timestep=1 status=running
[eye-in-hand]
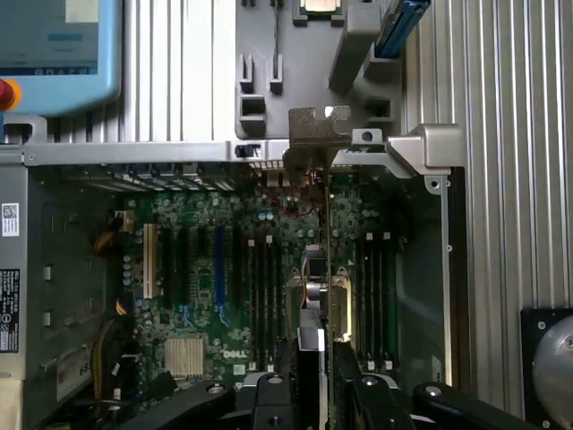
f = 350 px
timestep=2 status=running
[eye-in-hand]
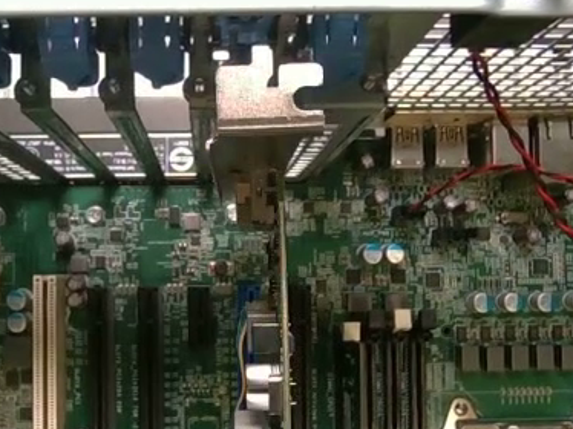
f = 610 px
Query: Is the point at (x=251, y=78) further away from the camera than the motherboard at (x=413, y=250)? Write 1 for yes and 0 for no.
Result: 0
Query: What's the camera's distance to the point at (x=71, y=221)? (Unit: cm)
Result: 24.4 cm
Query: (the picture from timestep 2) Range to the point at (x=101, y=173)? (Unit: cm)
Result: 23.1 cm
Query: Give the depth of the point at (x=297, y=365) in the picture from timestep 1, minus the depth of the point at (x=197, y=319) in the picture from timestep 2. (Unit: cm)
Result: -11.5 cm
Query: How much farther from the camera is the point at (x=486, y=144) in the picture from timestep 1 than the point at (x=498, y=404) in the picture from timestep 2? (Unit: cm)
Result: 18.7 cm
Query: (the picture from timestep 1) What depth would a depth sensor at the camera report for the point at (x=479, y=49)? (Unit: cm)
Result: 45.0 cm
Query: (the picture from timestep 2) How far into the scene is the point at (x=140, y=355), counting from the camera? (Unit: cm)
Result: 24.0 cm
